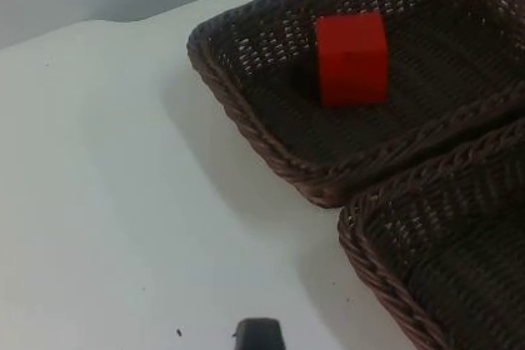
The real width of the red cube seen at (x=350, y=40) is roughly 48 millimeters.
The real-world distance between the brown wicker basket seen at (x=489, y=24) and the red cube seen at (x=350, y=40) is approximately 152 millimeters.
